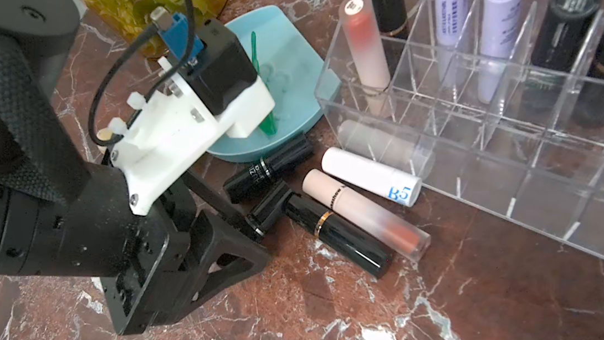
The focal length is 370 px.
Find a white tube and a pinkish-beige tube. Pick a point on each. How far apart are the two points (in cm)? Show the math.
White tube: at (382, 179), depth ≈ 24.5 cm
Pinkish-beige tube: at (334, 193), depth ≈ 25.4 cm
Offset in the image plane ≈ 3.1 cm
Depth offset = 25.4 - 24.5 = 0.9 cm
Total distance = sqrt(offset in the image plane^2 + depth offset^2) = sqrt(3.1^2 + 0.9^2) = 3.2 cm
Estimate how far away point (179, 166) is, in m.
0.188
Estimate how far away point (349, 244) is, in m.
0.239
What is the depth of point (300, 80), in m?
0.322
